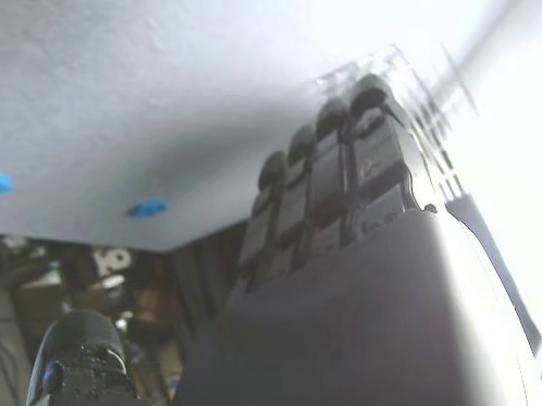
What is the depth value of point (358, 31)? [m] 0.31
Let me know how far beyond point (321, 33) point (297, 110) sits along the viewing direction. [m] 0.12
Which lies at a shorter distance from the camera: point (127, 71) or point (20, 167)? point (127, 71)
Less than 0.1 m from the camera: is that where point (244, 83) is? No.
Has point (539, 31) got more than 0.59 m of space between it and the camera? No.
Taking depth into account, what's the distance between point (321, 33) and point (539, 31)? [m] 0.24
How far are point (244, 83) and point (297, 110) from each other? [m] 0.11
